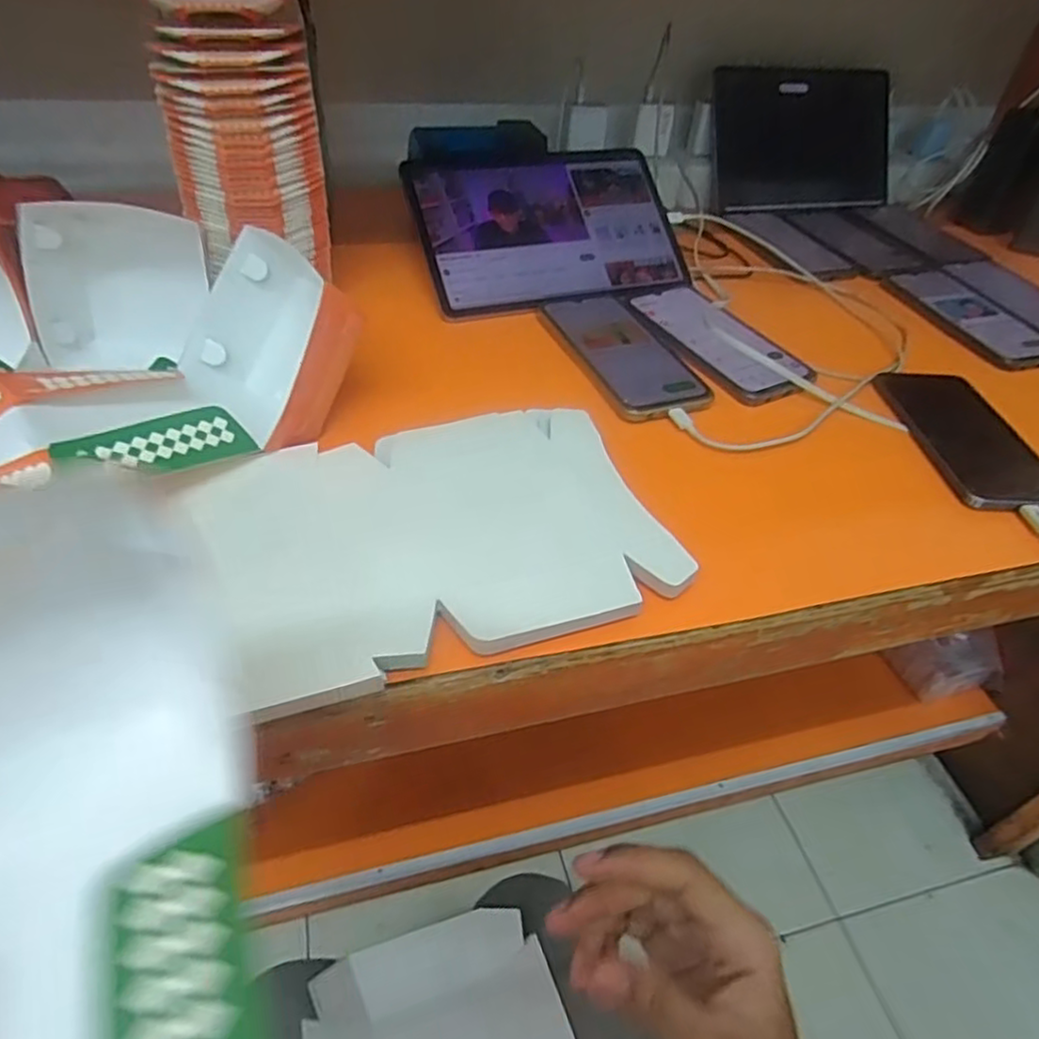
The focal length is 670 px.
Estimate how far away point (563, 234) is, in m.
0.627
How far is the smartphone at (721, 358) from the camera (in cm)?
57.6
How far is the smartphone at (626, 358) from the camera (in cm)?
55.4
